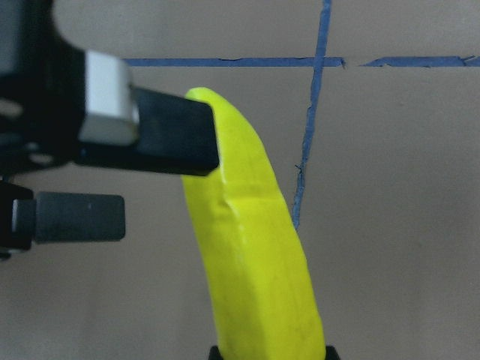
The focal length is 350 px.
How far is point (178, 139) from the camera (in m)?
0.096
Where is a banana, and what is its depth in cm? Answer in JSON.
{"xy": [265, 313], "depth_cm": 11.4}
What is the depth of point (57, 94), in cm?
6.6
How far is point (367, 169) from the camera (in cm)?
32.0
